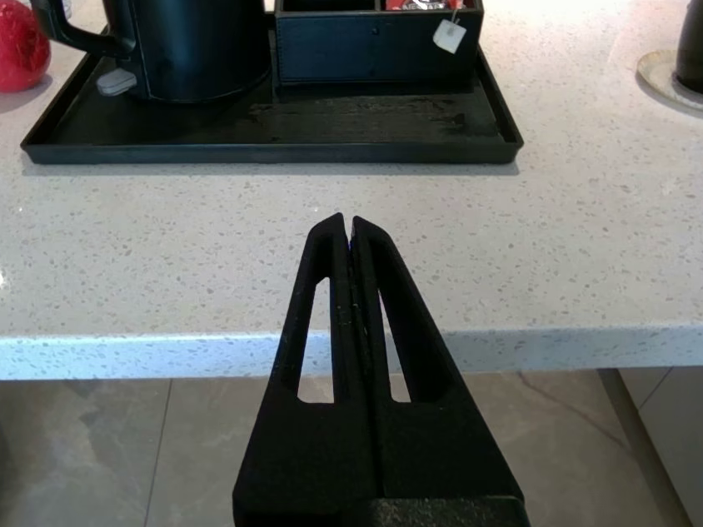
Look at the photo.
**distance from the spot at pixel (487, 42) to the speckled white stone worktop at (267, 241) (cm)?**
32.5

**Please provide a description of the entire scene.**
A black gripper with its fingers closed extends towards a pale speckled countertop, with a tiled floor visible below. On the countertop, a black tray holds a dark vessel with a handle and a black compartmented box with a small white tag hanging over its side. A shiny red object stands at the left edge, and a dark object rests on a pale round coaster or saucer at the right edge.

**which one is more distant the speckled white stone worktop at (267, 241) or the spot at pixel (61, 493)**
spot at pixel (61, 493)

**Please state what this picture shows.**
The picture shows a black two-fingered gripper in front of a pale speckled countertop that holds a black tray with a dark kettle-like vessel and a box.

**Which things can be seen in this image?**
A black gripper, a speckled countertop, a black tray, a dark vessel with a handle, a black box with a white tag, a red object, a dark object on a pale round base, and a tiled floor are visible.

